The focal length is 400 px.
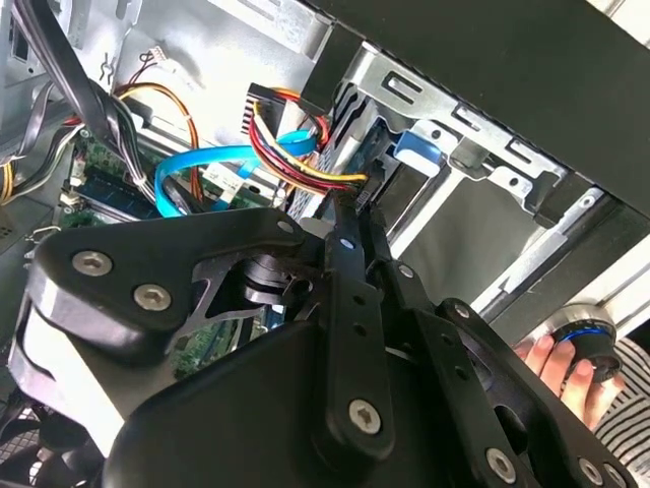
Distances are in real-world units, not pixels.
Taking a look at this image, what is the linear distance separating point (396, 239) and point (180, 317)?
0.114 m

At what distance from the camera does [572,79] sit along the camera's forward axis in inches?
4.45

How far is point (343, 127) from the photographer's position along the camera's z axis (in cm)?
18.7

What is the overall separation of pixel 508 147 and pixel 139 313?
0.118 meters

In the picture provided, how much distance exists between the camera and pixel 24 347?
7.3 centimetres

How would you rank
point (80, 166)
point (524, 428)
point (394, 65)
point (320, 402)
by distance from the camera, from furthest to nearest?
point (80, 166), point (394, 65), point (524, 428), point (320, 402)

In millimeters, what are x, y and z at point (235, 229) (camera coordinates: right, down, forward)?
(-22, -3, 100)

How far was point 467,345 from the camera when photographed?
111 mm

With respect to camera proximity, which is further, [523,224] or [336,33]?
[523,224]

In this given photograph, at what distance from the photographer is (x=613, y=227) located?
0.140 metres

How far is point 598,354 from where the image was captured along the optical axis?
0.365 meters

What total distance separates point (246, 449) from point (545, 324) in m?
0.416

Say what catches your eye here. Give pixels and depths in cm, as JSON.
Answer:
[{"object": "black knob", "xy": [588, 341], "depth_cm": 37.2}]

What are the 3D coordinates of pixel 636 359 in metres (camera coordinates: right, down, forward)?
(0.488, 0.183, 0.621)

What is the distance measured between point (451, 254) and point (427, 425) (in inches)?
7.11

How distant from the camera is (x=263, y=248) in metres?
0.105

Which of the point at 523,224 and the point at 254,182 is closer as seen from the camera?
the point at 523,224

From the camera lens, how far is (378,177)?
15.2 centimetres
